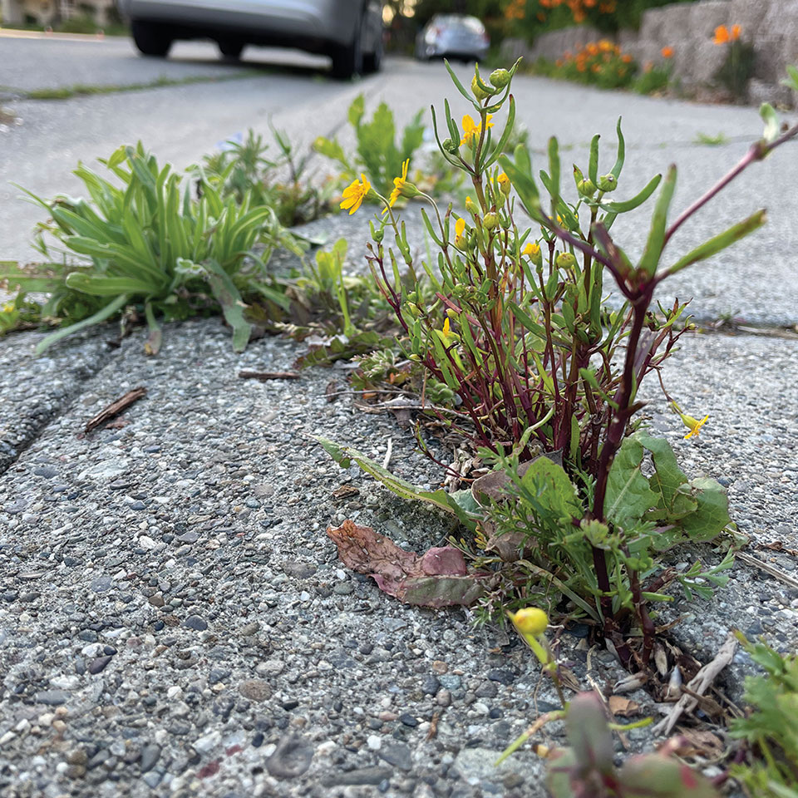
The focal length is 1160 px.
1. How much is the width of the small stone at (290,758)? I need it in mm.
10 mm
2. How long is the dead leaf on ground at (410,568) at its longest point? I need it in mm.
52 mm
